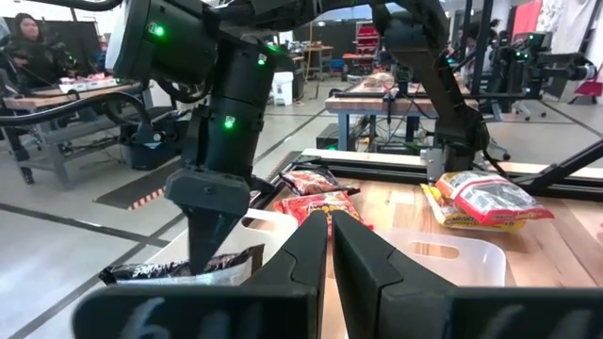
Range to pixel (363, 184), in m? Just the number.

0.7

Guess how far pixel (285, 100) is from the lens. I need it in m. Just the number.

5.8

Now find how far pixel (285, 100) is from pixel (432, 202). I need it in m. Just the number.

5.5

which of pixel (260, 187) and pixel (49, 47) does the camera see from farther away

pixel (49, 47)

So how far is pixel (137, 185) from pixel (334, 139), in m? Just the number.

2.0

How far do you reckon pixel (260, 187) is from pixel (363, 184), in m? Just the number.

0.2

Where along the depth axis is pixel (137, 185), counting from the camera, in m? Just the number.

2.9

